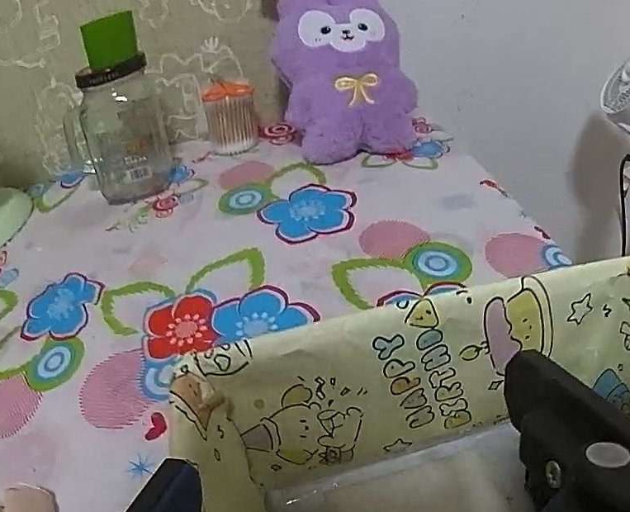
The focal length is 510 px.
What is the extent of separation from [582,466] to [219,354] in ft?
0.403

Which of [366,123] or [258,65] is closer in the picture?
[366,123]

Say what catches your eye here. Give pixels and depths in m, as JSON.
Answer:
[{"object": "yellow cartoon-print box", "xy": [380, 377], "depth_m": 0.181}, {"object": "purple plush bunny", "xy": [344, 76], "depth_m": 0.480}, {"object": "cotton-swab pot", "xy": [231, 117], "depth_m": 0.529}]

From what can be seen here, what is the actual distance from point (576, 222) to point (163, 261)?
0.713m

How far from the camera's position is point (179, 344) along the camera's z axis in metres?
0.315

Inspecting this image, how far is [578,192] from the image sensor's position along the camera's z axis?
0.773m

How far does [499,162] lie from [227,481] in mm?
673

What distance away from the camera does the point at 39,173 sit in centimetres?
58.8

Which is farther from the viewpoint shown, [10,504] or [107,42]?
[107,42]

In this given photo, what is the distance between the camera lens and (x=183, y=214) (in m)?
0.455

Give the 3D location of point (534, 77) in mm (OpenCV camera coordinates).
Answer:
(301, -264, 646)

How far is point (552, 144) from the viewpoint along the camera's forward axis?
2.337 feet

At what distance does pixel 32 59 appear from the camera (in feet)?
1.678

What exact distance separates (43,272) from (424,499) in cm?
37.9

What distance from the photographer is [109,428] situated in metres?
0.266

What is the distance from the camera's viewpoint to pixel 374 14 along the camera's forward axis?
0.504 m

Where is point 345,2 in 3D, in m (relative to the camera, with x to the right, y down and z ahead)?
(0.025, -0.280, 0.509)

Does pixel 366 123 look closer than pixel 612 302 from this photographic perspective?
No
